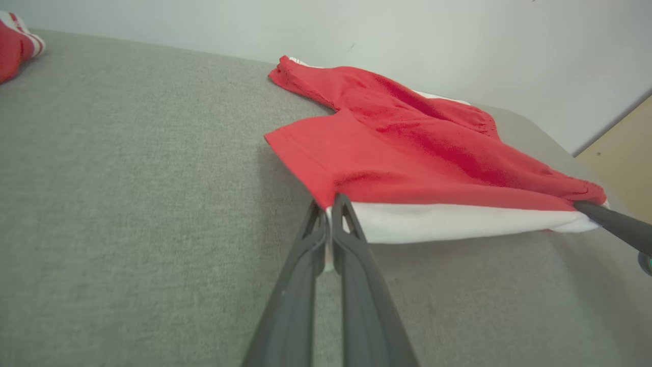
How far away from the viewer does point column 152, row 71 sit? About 24.1cm.
Guess how far the garment at column 417, row 153 is from the lens. Looks like 26.1cm.
nearer the camera? point column 547, row 105 or point column 132, row 130 Point column 132, row 130, it seems.
Length of the straight line joining point column 155, row 287 and the garment at column 417, row 153? About 24.8cm.
